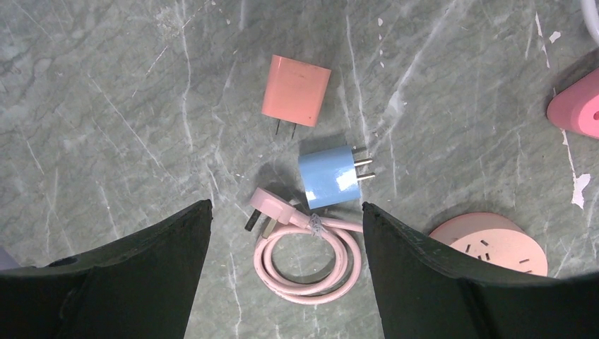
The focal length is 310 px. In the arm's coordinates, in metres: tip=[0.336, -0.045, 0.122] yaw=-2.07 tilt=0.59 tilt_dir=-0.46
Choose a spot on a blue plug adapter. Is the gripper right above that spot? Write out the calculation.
Blue plug adapter: at (326, 177)
Spot straight below the gripper: (295, 153)
Gap right in the picture ≈ 0.025 m
Gap up in the picture ≈ -0.013 m
Picture right, in the arm's axes = (cos(yaw), sin(yaw)) = (cos(-2.07), sin(-2.07)) = (-0.479, -0.878)
Picture up, in the arm's axes = (-sin(yaw), cos(yaw)) = (0.878, -0.479)
Move = gap right × picture right + gap up × picture up = 0.025 × (-0.479, -0.878) + (-0.013) × (0.878, -0.479) = (-0.023, -0.016) m
Target = tip + move = (0.336, -0.045) + (-0.023, -0.016) = (0.313, -0.061) m
Distance to move = √((-0.023)² + (-0.016)²) = 0.028 m
Lined up (within 0.02 m)? 0.028 ≥ 0.02, so no
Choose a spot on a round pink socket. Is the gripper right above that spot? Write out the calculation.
Round pink socket: at (495, 244)
Spot straight below the gripper: (295, 153)
Gap right in the picture ≈ 0.166 m
Gap up in the picture ≈ -0.068 m
Picture right, in the arm's axes = (cos(yaw), sin(yaw)) = (cos(-2.07), sin(-2.07)) = (-0.479, -0.878)
Picture up, in the arm's axes = (-sin(yaw), cos(yaw)) = (0.878, -0.479)
Move = gap right × picture right + gap up × picture up = 0.166 × (-0.479, -0.878) + (-0.068) × (0.878, -0.479) = (-0.139, -0.113) m
Target = tip + move = (0.336, -0.045) + (-0.139, -0.113) = (0.197, -0.158) m
Distance to move = √((-0.139)² + (-0.113)²) = 0.179 m
Lined up (within 0.02 m)? 0.179 ≥ 0.02, so no
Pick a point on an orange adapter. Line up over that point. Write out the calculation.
Orange adapter: at (296, 90)
Spot straight below the gripper: (295, 153)
Gap right in the picture ≈ 0.001 m
Gap up in the picture ≈ 0.052 m
Picture right, in the arm's axes = (cos(yaw), sin(yaw)) = (cos(-2.07), sin(-2.07)) = (-0.479, -0.878)
Picture up, in the arm's axes = (-sin(yaw), cos(yaw)) = (0.878, -0.479)
Move = gap right × picture right + gap up × picture up = 0.001 × (-0.479, -0.878) + 0.052 × (0.878, -0.479) = (0.045, -0.026) m
Target = tip + move = (0.336, -0.045) + (0.045, -0.026) = (0.381, -0.071) m
Distance to move = √(0.045² + (-0.026)²) = 0.052 m
Lined up before the move (within 0.02 m)? 0.052 ≥ 0.02, so no
